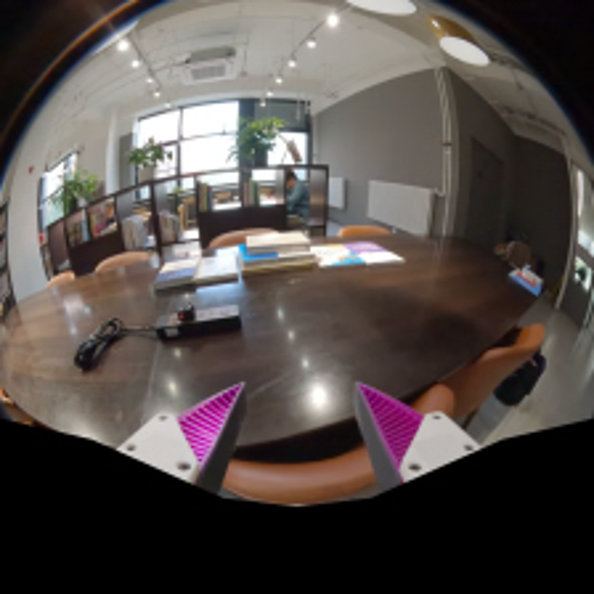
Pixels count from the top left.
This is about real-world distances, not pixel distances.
Q1. Work out how far point (x=181, y=324) is from point (x=348, y=415). Reply in plain English.
A1. Approximately 0.41 m.

Q2. Work out how far point (x=293, y=157) is from point (x=282, y=226). Reply in plain English.
A2. Approximately 0.71 m.

Q3. Work out how far point (x=279, y=112) is from point (x=314, y=165). Reply in plain English.
A3. Approximately 5.11 m.

Q4. Find the distance between point (x=245, y=335) and the camera. Reply in plain English.
A4. Point (x=245, y=335) sits about 0.52 m away.

Q5. Point (x=348, y=415) — depth? Reply in plain English.
A5. It's 0.34 m away.

Q6. please estimate depth for point (x=293, y=157)
Reply in plain English.
A6. Roughly 1.94 m.

Q7. how far away is point (x=181, y=324) from the camera in this shot
Reply in plain English.
A7. It's 0.50 m away.

